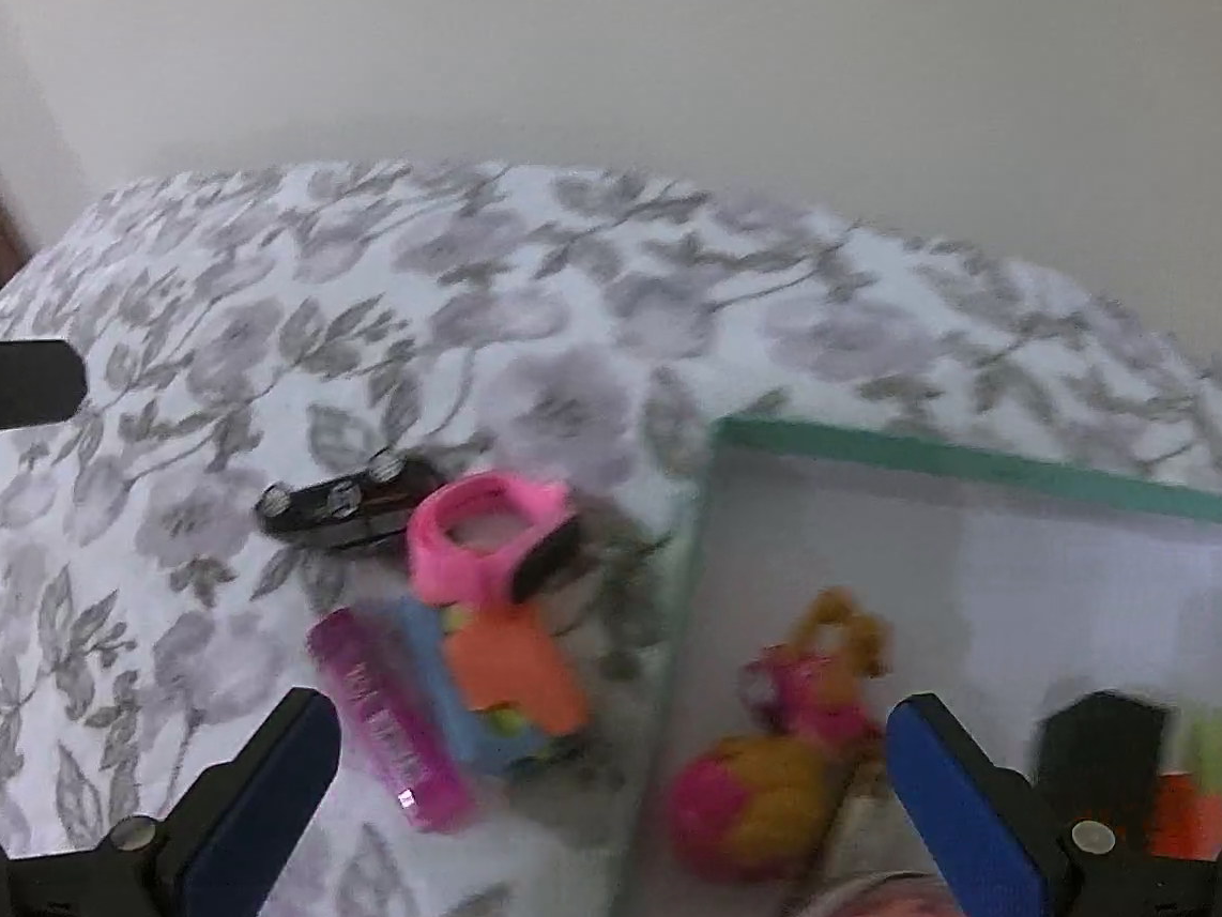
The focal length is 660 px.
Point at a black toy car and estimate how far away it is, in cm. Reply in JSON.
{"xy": [345, 503], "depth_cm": 21.1}
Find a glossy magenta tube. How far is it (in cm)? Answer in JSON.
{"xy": [391, 735], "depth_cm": 18.2}
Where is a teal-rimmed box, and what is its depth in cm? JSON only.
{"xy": [971, 457], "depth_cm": 19.7}
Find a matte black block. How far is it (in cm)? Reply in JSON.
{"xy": [1099, 760], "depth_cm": 12.3}
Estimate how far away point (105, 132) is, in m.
0.532
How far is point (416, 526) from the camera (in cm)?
19.4
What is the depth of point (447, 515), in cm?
21.8
